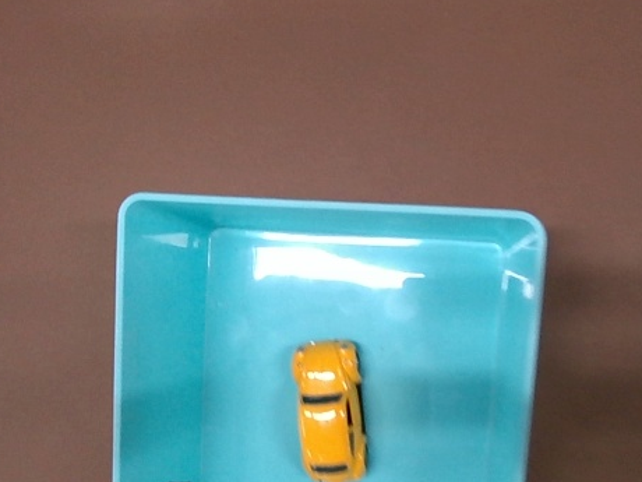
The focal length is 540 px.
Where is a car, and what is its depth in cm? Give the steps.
Position in the image: (328, 411)
Endpoints: (297, 417), (362, 410)
Size in pixels = √((362 − 297)² + (417 − 410)²) = 65 px
Actual size ≈ 4.7 cm
Depth = focal length × actual size / size in pixels = 540 × 4.7 / 65 = 39.0 cm
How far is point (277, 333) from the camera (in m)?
0.410
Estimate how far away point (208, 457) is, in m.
0.422
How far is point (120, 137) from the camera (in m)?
0.414
